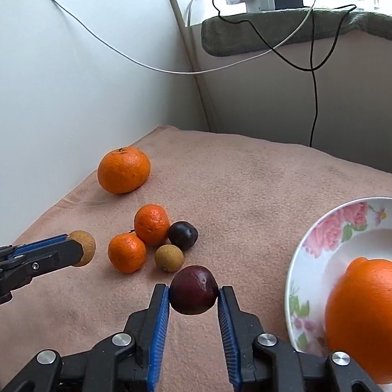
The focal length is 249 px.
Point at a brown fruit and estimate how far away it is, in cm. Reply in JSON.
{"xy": [169, 257], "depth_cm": 20.9}
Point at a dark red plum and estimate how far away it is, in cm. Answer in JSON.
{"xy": [194, 290], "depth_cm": 11.1}
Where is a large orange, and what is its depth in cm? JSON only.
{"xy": [123, 170], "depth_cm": 30.1}
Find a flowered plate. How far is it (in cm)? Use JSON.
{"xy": [366, 221], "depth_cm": 16.7}
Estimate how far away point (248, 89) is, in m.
0.420
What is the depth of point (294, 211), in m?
0.227
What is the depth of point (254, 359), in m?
0.072
